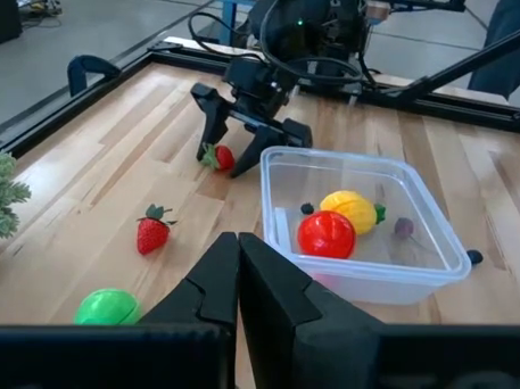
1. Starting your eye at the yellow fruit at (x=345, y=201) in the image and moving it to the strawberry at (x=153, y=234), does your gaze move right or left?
left
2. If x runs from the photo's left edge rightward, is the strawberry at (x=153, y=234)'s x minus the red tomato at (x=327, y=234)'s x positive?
no
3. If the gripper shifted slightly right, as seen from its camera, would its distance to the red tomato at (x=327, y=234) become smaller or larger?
smaller
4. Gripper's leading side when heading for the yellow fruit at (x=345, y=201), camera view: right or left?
right
